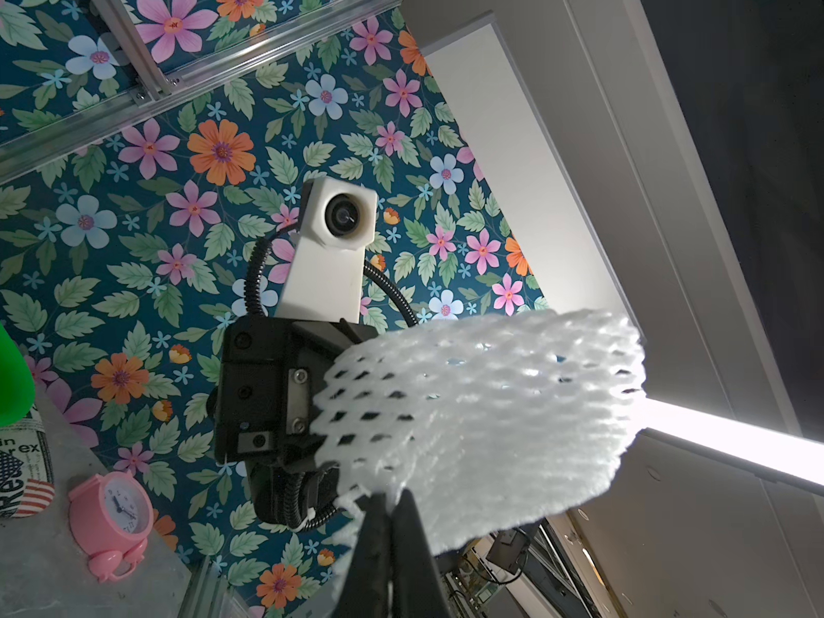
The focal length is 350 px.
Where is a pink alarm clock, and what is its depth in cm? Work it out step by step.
Position in the image: (110, 511)
Opposite edges: (92, 477), (135, 567)
Size in pixels = sqrt((135 - 92)^2 + (567 - 477)^2) = 100 px
True size: about 14.5 cm
Depth = focal length * true size / size in pixels = 350 * 14.5 / 100 = 50.8 cm
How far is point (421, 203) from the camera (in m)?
0.783
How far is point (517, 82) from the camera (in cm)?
88.0
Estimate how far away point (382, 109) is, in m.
0.745
